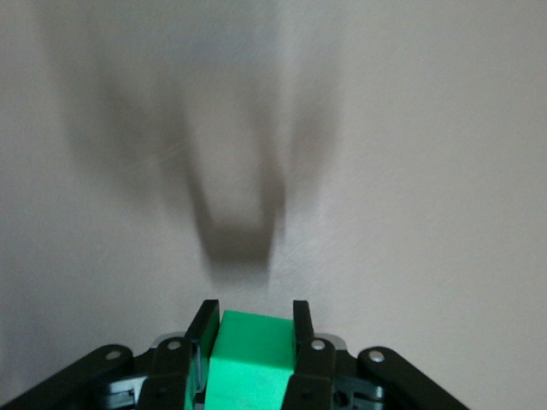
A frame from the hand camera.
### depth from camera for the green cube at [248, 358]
The camera is 12.5 centimetres from the green cube at [248, 358].

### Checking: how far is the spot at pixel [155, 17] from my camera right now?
About 15.7 centimetres.

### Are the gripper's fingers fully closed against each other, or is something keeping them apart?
Kept apart, closed around an object

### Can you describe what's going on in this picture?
A black robotic gripper at the bottom of the view is holding a bright green block between its fingers. Beyond it is a plain, pale grey surface with nothing else on it. Soft, blurry shadows fall across the upper part of that surface.

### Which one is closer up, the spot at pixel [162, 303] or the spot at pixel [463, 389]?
Pretty sure it's the spot at pixel [162, 303].

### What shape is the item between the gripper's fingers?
A cube-like block

